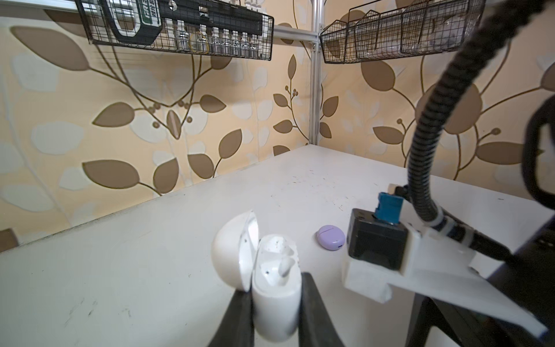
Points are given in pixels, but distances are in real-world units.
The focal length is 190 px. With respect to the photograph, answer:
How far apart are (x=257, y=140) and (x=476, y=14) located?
25.51 inches

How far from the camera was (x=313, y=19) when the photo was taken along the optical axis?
0.769 m

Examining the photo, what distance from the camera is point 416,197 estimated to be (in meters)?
0.097

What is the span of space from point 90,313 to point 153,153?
14.39 inches

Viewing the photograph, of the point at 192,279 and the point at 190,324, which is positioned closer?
the point at 190,324

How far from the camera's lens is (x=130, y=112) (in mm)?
482

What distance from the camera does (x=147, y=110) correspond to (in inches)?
19.83

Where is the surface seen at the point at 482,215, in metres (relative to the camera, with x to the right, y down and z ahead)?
(0.433, 0.084, 0.409)

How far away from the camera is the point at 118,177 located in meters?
0.500

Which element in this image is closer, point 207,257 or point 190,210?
point 207,257

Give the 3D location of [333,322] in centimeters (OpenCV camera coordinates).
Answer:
(7.1, 17.6, 24.4)

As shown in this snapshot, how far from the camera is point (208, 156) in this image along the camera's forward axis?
0.644 meters

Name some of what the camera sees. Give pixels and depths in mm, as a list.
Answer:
- white charging case (276, 285): 75 mm

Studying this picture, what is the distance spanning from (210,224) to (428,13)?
70.3 centimetres

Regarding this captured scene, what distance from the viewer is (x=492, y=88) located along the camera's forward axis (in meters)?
0.493

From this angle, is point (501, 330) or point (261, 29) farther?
point (261, 29)

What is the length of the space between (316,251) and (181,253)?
0.806 feet

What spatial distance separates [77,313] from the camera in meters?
0.269
